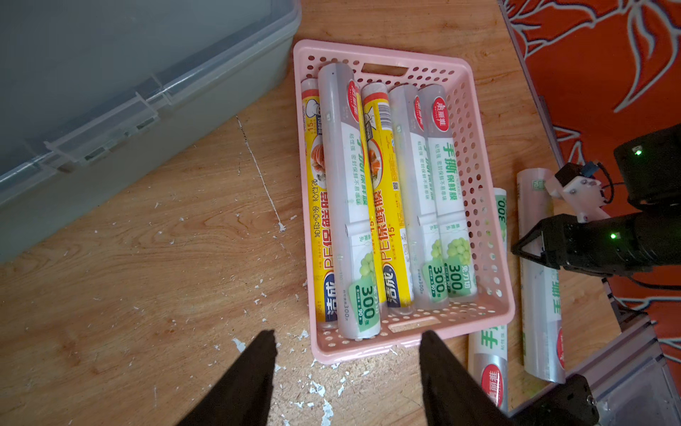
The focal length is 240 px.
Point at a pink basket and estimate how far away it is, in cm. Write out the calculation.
Location: (466, 317)
Edge pixels: (392, 50), (414, 345)
Span in pixels = √((414 − 392)² + (345 − 50)²) = 296 px
True span ≈ 33.5 cm
Depth = focal length × true span / span in pixels = 240 × 33.5 / 296 = 27.2 cm
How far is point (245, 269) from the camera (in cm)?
30.5
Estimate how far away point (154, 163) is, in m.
0.28
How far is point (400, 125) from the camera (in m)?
0.35
